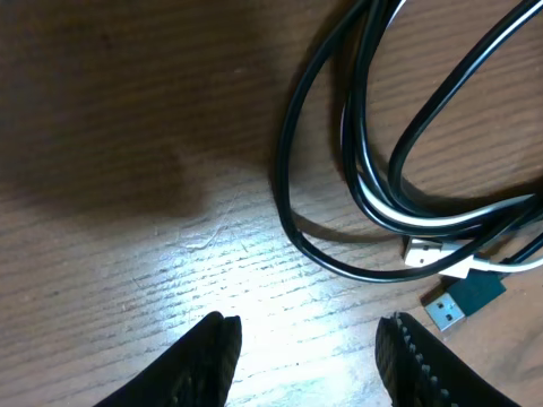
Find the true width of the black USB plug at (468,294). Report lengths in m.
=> 0.017 m
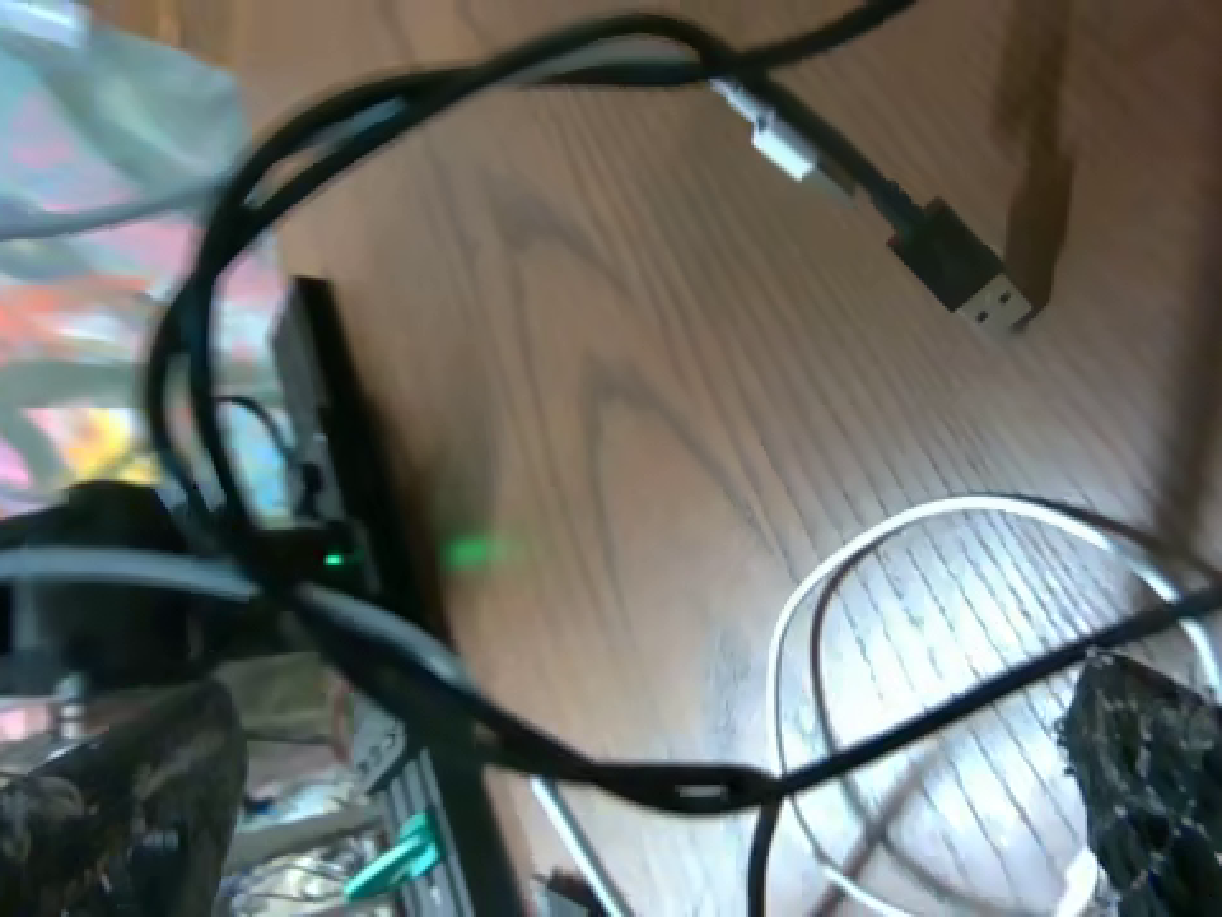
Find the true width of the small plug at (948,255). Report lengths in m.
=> 0.014 m
